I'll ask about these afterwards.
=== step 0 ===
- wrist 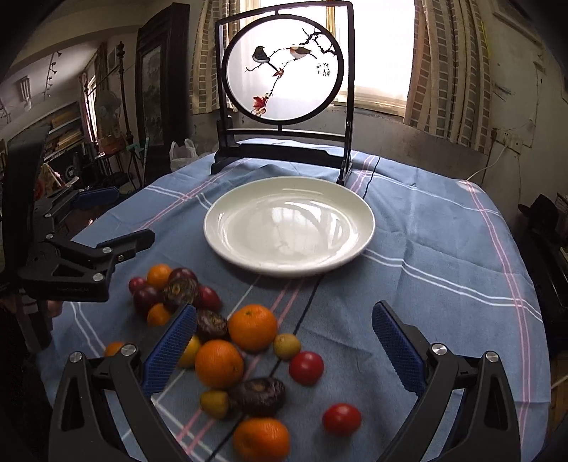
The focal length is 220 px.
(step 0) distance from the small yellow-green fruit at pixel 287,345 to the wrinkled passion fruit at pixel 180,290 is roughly 0.11 m
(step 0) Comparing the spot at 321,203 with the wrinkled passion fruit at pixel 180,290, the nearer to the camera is the wrinkled passion fruit at pixel 180,290.
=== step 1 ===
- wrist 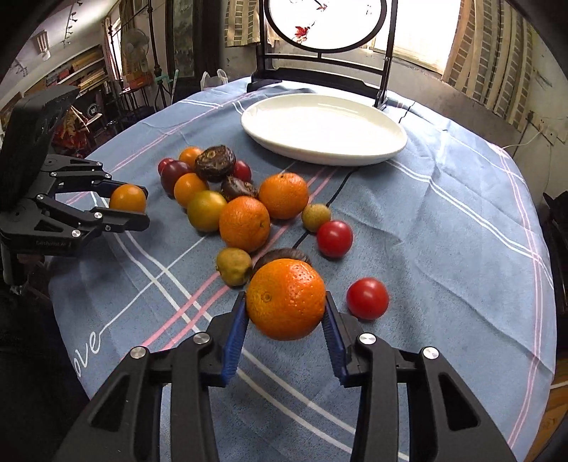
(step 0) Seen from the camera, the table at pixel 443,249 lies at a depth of 0.30 m.
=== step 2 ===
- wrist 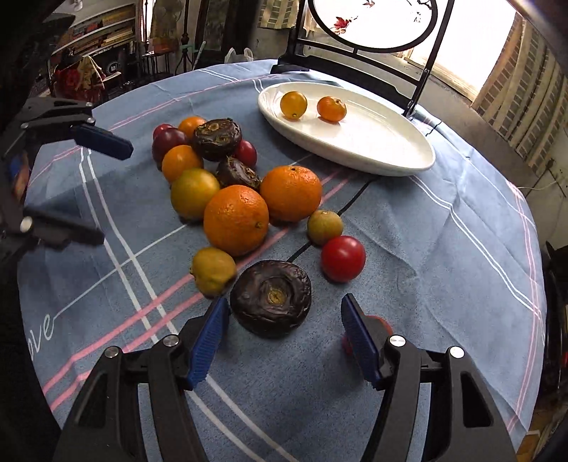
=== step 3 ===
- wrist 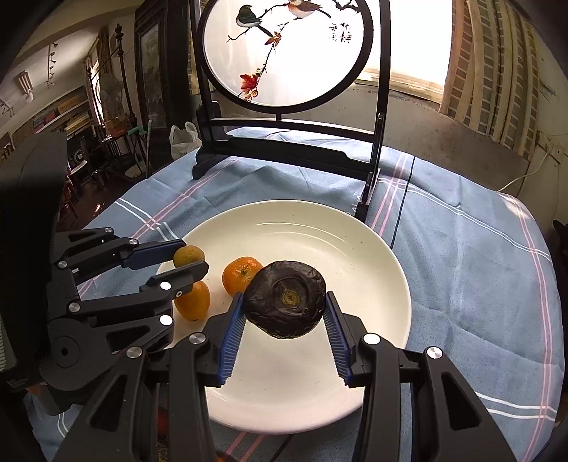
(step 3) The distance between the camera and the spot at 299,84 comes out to 0.27 m.
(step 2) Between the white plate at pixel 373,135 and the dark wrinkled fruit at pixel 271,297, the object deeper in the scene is the white plate.
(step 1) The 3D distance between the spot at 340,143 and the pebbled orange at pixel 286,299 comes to 0.27 m.
